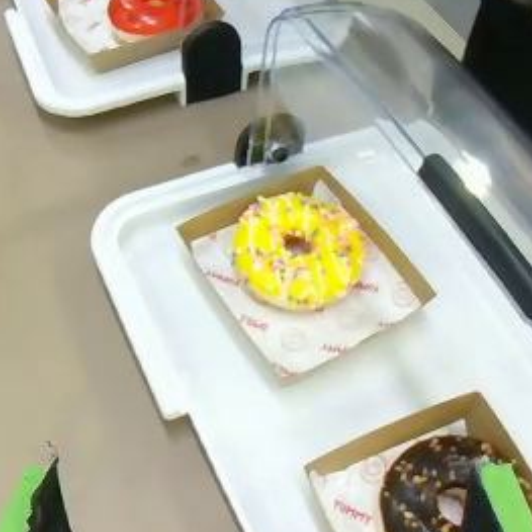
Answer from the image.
Question: Going by the image alone, is the yellow donut @ (300, 253) on the right or the left of the red-glazed donut @ (156, 5)?
Answer: right

Question: The dark chocolate donut @ (435, 466) is where the red-glazed donut @ (156, 5) has to end up. Which way does it move, left or right?
Answer: right

Question: Destination is the dark chocolate donut @ (435, 466). Moving the red-glazed donut @ (156, 5) there: closer to the camera or farther from the camera?
Answer: closer

Question: Which way, up or down in the image, would the red-glazed donut @ (156, 5) have to slide to end up at the dark chocolate donut @ (435, 466)?
Answer: down

Question: In this gripper camera view, is the yellow donut @ (300, 253) narrow enough to fit between fingers that open to 57 millimeters?
Answer: no

Question: In the camera image, is the yellow donut @ (300, 253) up or down from the dark chocolate donut @ (435, 466)?
Answer: up

